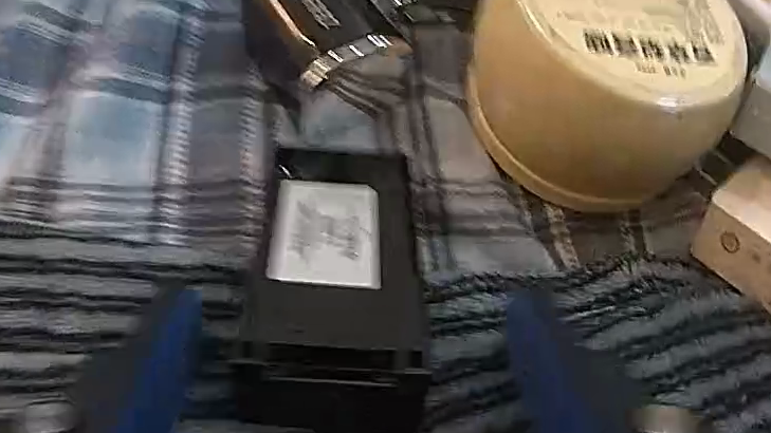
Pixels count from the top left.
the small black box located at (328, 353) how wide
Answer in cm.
3.1 cm
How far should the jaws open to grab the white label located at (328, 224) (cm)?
2.0 cm
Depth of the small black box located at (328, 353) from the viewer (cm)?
10.1 cm
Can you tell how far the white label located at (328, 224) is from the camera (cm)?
12.4 cm
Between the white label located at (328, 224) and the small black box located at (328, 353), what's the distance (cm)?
3.0 cm
